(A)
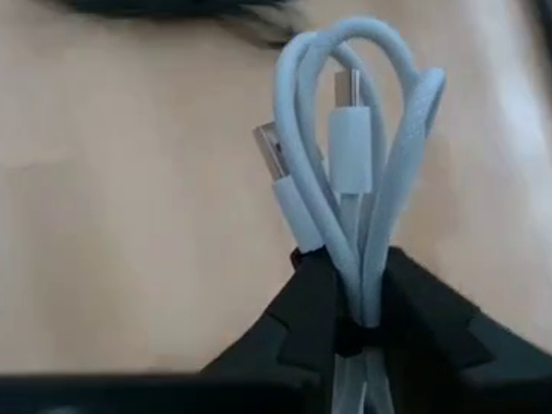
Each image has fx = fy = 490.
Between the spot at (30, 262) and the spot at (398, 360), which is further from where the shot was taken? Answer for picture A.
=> the spot at (30, 262)
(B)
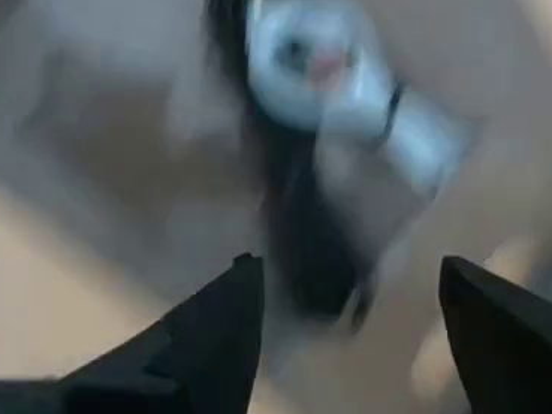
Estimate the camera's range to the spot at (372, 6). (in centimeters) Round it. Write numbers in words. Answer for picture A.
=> forty centimetres
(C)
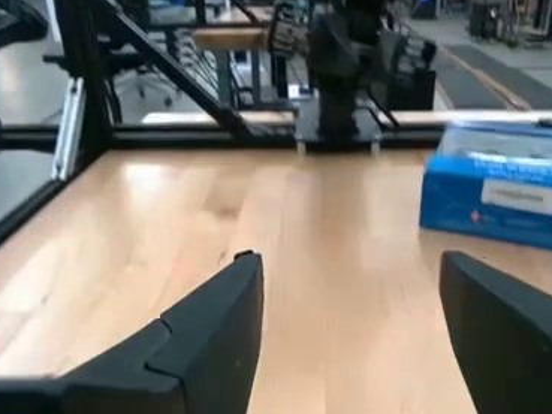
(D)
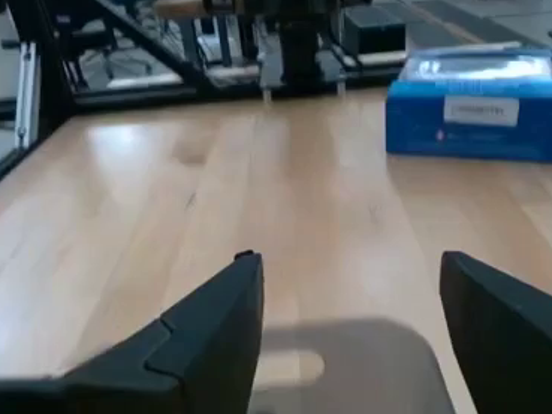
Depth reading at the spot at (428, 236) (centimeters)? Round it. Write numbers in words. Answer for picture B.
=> twenty-three centimetres
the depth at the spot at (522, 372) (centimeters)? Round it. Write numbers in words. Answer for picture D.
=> seven centimetres
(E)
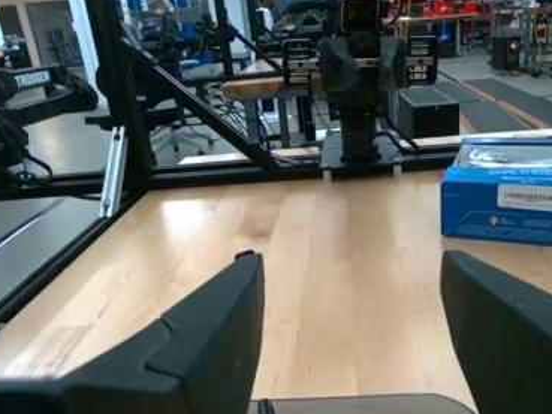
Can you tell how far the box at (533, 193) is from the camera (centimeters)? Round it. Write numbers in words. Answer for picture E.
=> forty-five centimetres
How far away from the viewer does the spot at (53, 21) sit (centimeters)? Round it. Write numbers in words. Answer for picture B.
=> seventeen centimetres
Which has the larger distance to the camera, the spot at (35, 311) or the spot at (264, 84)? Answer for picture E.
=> the spot at (264, 84)
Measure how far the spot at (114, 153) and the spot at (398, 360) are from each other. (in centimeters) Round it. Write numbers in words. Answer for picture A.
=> twenty-four centimetres
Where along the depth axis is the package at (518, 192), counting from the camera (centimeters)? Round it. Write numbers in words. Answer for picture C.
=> forty-three centimetres
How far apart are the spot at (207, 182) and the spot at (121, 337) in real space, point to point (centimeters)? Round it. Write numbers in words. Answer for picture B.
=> seven centimetres
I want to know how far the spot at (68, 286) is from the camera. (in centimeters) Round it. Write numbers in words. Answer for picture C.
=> forty-three centimetres
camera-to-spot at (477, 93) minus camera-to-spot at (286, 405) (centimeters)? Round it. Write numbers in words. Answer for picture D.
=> eighteen centimetres
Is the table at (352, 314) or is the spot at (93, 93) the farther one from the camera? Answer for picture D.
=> the spot at (93, 93)
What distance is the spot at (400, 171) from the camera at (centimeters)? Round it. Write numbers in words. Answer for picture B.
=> twenty-one centimetres
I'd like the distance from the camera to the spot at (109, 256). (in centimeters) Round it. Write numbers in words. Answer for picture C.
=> forty-seven centimetres
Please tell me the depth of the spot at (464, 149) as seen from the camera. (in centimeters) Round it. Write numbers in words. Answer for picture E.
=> fifty-six centimetres
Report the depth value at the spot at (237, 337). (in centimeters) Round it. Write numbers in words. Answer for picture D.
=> eight centimetres
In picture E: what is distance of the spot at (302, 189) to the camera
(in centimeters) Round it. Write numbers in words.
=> sixty-nine centimetres
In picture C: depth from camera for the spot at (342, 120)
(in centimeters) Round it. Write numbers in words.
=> sixty-five centimetres
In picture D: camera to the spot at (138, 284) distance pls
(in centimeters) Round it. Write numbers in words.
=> thirty-six centimetres
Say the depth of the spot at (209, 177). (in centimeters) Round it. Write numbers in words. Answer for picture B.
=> nineteen centimetres
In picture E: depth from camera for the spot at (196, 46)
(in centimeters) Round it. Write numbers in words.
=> two hundred sixteen centimetres
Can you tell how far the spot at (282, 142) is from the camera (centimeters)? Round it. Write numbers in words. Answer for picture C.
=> sixty-nine centimetres
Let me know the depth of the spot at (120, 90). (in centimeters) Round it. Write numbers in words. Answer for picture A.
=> twenty-nine centimetres
